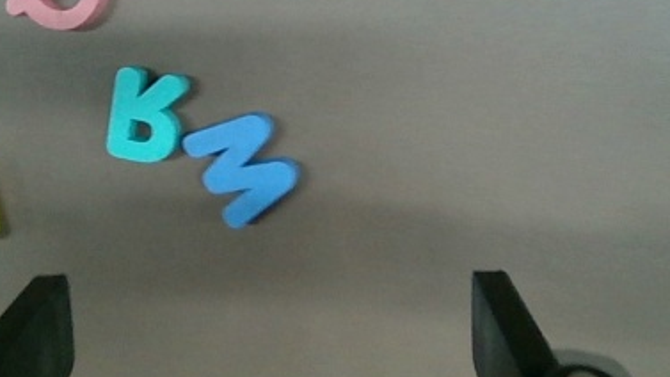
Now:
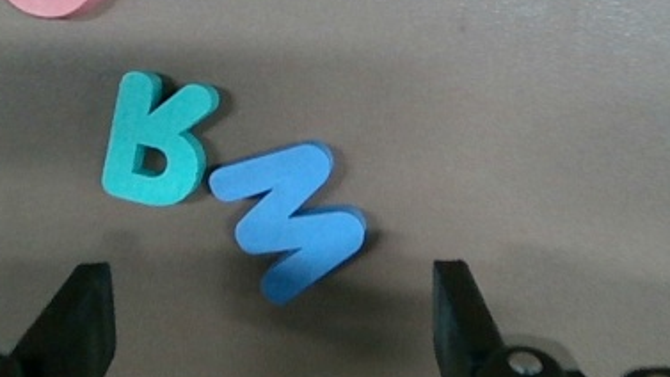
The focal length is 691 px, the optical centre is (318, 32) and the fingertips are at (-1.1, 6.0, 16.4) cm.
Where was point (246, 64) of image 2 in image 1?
[208, 57]
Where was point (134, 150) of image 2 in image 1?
[128, 123]
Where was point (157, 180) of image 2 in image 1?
[145, 144]
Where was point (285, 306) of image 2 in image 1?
[241, 228]
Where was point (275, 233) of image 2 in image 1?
[231, 179]
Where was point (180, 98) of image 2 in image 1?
[160, 85]
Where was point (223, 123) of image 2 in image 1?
[192, 101]
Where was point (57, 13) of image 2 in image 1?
[67, 26]
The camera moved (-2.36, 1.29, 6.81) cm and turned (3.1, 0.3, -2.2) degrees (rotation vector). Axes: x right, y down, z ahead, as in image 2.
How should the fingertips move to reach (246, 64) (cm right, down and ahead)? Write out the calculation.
Match in image 1: (208, 57)
Lens distortion: small
Corrected for the turn = (208, 57) rotated by (-3.1, -0.3, 2.2) degrees = (202, 90)
Disparity in x = 202 − 246 = -44 px
Pixels from centre = 202 − 318 = -116 px
Depth = (focal length × move right − pixels from centre × move ahead) ÷ disparity = (691 × (-2.36) − (-116) × 6.81) ÷ (-44) = (-1630.76 − (-789.96)) ÷ (-44) = -840.8 ÷ (-44) = 19.1 cm
Right of the camera = (x − centre x) × depth ÷ focal length = (246 − 318) × 19.1 ÷ 691 = -2.0 cm
Down from the camera = (y − centre y) × depth ÷ focal length = (64 − 32) × 19.1 ÷ 691 = 0.9 cm
Offset = (right, down, depth) − fingertips = (-2.0, 0.9, 19.1) − (-1.1, 6.0, 16.4) = (-0.9, -5.1, 2.7) cm
If I closed now, would that point be between the fingertips? no
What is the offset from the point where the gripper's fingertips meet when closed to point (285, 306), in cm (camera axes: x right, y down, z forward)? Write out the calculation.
Match in image 1: (241, 228)
Lens distortion: small
Corrected for the turn = (241, 228) rotated by (-3.1, -0.3, 2.2) degrees = (228, 266)
Disparity in x = 228 − 285 = -57 px
Pixels from centre = 228 − 318 = -90 px
Depth = (focal length × move right − pixels from centre × move ahead) ÷ disparity = (691 × (-2.36) − (-90) × 6.81) ÷ (-57) = (-1630.76 − (-612.9)) ÷ (-57) = -1017.86 ÷ (-57) = 17.9 cm
Right of the camera = (x − centre x) × depth ÷ focal length = (285 − 318) × 17.9 ÷ 691 = -0.9 cm
Down from the camera = (y − centre y) × depth ÷ focal length = (306 − 32) × 17.9 ÷ 691 = 7.1 cm
Offset = (right, down, depth) − fingertips = (-0.9, 7.1, 17.9) − (-1.1, 6.0, 16.4) = (0.2, 1.1, 1.5) cm
If I closed now, would that point be between the fingertips? maybe
